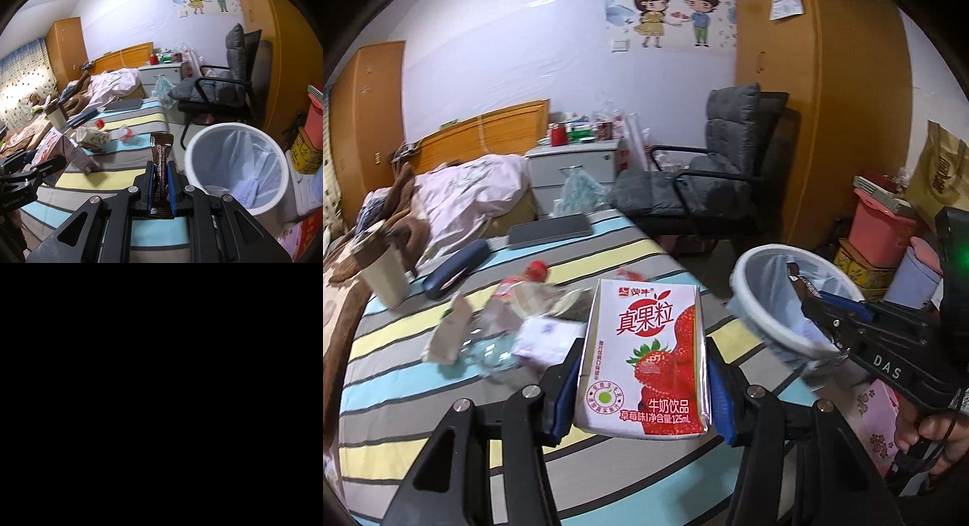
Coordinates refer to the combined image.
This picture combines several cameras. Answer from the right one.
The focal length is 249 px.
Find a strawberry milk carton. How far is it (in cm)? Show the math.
Location: (646, 356)
Endpoints: (583, 354), (706, 364)
Size in pixels = sqrt((706 - 583)^2 + (364 - 354)^2) = 123 px
True size ≈ 4.8 cm
Depth = focal length * true size / size in pixels = 249 * 4.8 / 123 = 9.7 cm
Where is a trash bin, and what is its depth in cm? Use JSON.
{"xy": [763, 320], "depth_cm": 27.1}
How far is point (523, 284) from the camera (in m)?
0.218
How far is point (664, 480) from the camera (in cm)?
14.3
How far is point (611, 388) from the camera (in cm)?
8.6
